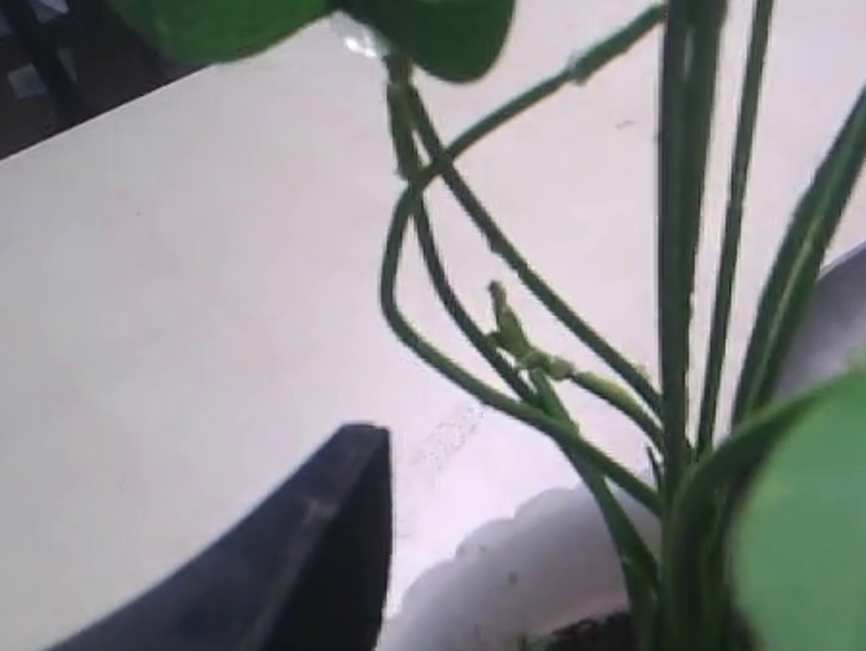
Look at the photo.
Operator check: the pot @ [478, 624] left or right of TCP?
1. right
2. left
2.
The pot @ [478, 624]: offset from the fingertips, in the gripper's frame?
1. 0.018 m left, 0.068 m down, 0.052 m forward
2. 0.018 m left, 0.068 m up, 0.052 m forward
1.
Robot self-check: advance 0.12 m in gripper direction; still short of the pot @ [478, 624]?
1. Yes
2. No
2.
